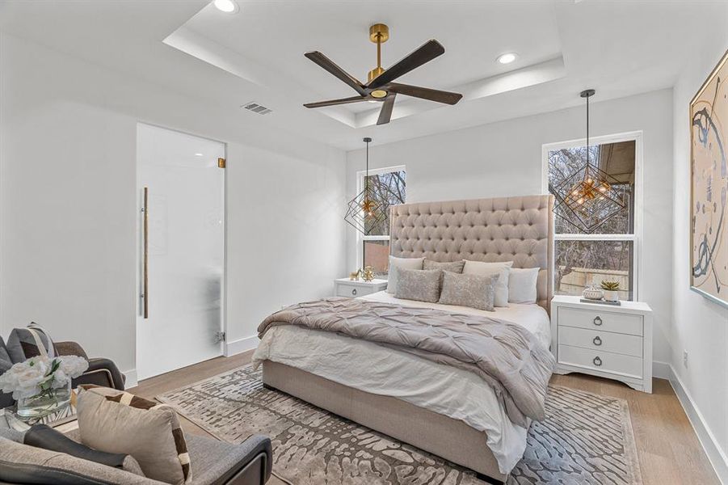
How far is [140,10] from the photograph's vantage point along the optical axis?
219cm

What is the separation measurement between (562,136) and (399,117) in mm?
1744

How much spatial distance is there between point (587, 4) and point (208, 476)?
2.94 metres

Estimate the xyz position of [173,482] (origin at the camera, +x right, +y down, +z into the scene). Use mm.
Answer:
(-538, 676, 989)

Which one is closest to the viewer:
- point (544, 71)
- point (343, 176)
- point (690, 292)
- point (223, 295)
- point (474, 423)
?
point (474, 423)

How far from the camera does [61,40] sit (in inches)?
99.3

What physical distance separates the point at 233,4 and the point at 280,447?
287cm

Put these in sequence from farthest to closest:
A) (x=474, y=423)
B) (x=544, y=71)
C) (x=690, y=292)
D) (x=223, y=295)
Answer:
(x=223, y=295) → (x=544, y=71) → (x=690, y=292) → (x=474, y=423)

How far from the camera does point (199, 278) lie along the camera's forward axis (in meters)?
3.66

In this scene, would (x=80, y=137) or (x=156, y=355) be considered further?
(x=156, y=355)

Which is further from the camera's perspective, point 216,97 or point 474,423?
point 216,97

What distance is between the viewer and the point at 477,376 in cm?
189

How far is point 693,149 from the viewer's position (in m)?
2.43

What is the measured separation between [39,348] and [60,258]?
1142mm

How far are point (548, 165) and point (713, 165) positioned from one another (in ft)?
6.11

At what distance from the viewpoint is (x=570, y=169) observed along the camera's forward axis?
3.76 m

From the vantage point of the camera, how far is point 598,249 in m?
3.62

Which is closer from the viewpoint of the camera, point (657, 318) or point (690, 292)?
point (690, 292)

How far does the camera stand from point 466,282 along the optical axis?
11.0 feet

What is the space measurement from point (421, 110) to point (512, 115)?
1.02 meters

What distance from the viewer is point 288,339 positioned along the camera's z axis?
9.07 feet

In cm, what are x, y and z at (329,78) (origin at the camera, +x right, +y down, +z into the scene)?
(-33, -156, 332)

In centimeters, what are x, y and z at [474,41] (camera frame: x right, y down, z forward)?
(88, -159, 278)
